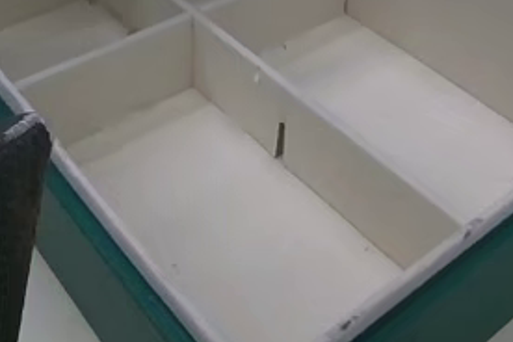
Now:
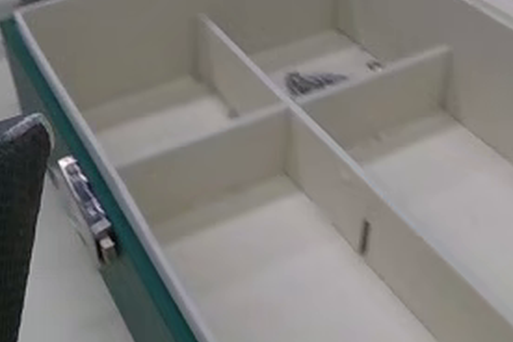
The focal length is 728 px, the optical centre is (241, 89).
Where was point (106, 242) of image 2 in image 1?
hidden
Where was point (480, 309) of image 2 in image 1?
[401, 193]
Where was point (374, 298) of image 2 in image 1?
[295, 198]
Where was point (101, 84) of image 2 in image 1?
out of view
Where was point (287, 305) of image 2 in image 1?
[207, 215]
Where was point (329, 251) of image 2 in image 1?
[246, 158]
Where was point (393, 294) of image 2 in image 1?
[313, 193]
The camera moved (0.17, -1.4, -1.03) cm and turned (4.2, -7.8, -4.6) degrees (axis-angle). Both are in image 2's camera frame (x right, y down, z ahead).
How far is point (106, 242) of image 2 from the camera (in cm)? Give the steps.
Same point in image 1: hidden, so can't triangulate
Estimated depth ~ 19.7 cm
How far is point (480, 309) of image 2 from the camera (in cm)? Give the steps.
Same point in image 1: (401, 193)
Lens distortion: small
Without the rotation = (401, 193) rotated by (-4.2, 7.8, 4.6) degrees = (500, 271)
Disparity in y = 271 - 309 = -38 px
Pixels from centre = 271 - 89 = 182 px
Depth = (focal length * move down - pixels from centre * move ahead) / disparity = (728 * (-1.4) - 182 * (-1.03)) / (-38) = (-1019.2 - (-187.46)) / (-38) = -831.74 / (-38) = 21.9 cm
